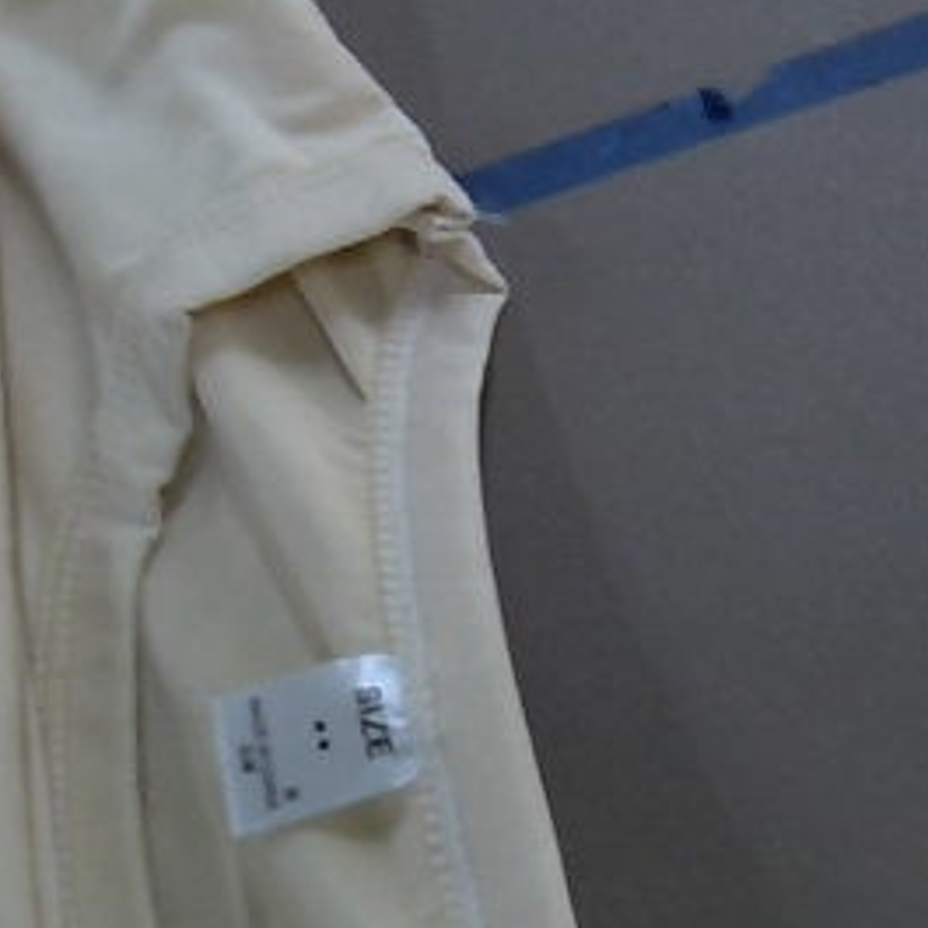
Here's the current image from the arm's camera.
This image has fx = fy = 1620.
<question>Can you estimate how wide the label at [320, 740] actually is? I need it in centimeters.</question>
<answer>2.9 cm</answer>
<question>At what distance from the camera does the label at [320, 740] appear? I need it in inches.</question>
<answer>8.9 in</answer>
